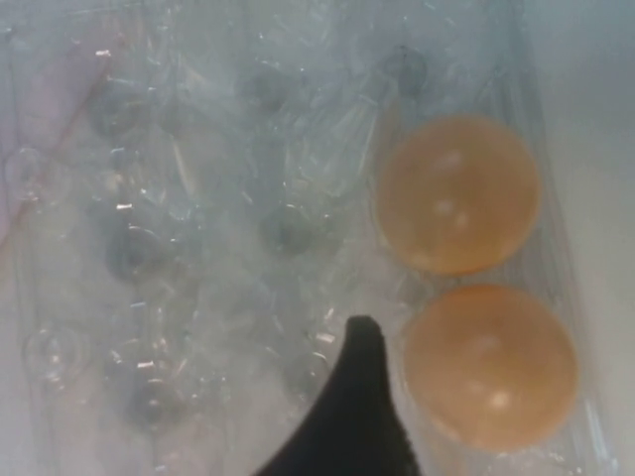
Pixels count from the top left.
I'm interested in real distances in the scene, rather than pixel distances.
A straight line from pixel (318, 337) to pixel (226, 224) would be 1.9 inches long.
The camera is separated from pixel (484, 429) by 6.9 inches.
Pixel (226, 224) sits 7.9 inches from the camera.
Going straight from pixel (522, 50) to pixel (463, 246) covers 3.0 inches.
